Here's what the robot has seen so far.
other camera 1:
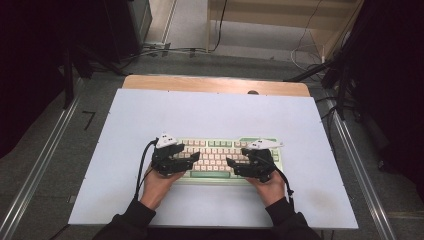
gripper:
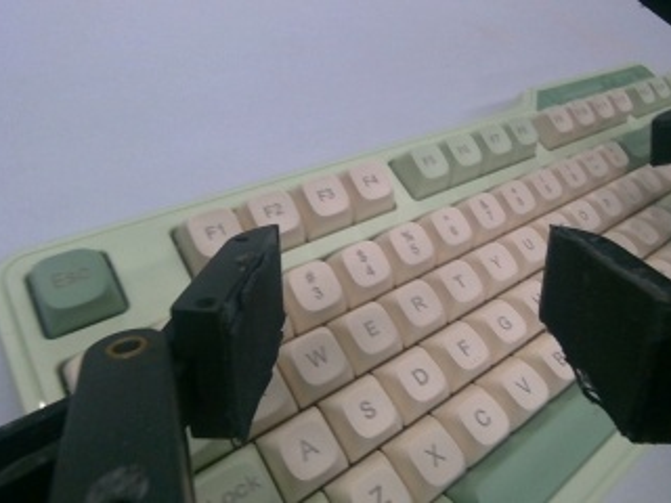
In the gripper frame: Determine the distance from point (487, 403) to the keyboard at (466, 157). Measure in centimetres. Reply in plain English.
About 9.6 cm.
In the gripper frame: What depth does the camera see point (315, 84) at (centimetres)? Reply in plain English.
24.6 cm or so.
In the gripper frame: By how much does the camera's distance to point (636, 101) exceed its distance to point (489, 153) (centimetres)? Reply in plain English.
Point (636, 101) sits 5.8 cm further back.
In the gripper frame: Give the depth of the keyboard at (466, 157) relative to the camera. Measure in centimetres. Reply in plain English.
Somewhere near 17.9 cm.
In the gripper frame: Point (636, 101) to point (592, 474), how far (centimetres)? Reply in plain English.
The distance is about 20.9 cm.
